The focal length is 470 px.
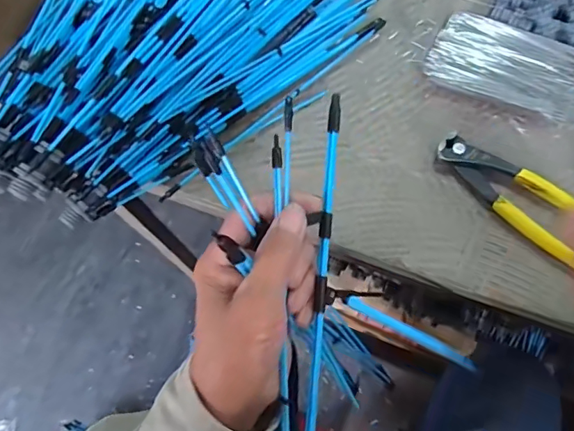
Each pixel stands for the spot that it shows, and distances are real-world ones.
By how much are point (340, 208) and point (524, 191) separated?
143mm

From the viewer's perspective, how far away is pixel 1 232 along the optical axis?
1.266 meters

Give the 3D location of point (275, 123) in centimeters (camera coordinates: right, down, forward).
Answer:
(-0.9, -8.0, 40.8)

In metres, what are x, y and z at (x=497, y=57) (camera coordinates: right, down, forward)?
(0.191, -0.142, 0.400)

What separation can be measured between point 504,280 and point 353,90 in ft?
0.666

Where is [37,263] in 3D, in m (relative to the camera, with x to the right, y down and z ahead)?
(-0.591, 0.111, 1.217)

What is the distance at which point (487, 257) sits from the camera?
341 millimetres

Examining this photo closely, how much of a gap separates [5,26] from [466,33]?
39.2 cm

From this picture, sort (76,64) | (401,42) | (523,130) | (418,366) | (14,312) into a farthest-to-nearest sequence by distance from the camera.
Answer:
(14,312) → (418,366) → (401,42) → (523,130) → (76,64)

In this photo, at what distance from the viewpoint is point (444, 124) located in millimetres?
391

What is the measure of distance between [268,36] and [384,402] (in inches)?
32.41

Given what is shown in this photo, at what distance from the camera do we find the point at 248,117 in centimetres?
40.3

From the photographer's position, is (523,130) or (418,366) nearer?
(523,130)

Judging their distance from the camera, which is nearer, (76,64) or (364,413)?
(76,64)

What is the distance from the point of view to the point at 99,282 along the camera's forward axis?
117.8 centimetres

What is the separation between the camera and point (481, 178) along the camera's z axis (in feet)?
1.184

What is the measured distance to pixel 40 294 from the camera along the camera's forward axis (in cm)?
118.4

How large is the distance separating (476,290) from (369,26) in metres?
0.262

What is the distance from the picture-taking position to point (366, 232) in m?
0.361

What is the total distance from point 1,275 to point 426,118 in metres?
1.167

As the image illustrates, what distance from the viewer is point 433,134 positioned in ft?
1.274

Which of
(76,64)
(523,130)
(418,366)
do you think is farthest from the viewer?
(418,366)

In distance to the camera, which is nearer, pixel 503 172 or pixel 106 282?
pixel 503 172
